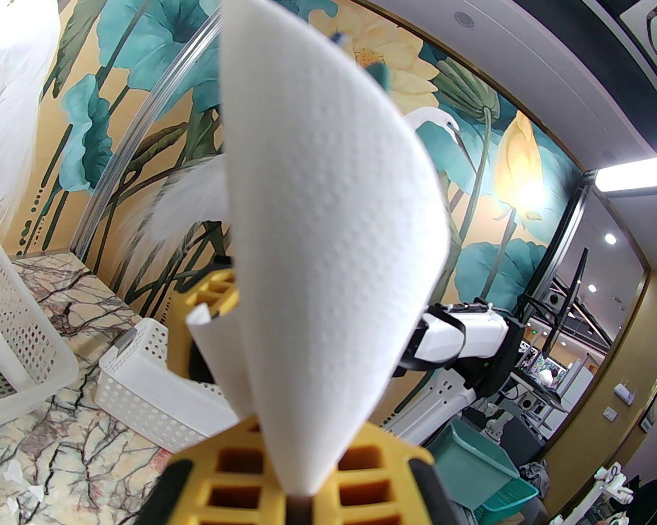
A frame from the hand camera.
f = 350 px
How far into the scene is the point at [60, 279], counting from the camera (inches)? About 23.5 in
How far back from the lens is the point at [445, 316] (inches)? About 13.2 in
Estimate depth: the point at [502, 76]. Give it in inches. About 72.9 in
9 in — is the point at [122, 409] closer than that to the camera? No
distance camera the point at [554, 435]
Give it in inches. About 83.3 in
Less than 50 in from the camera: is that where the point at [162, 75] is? Yes
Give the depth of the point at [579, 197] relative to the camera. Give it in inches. About 24.4 in
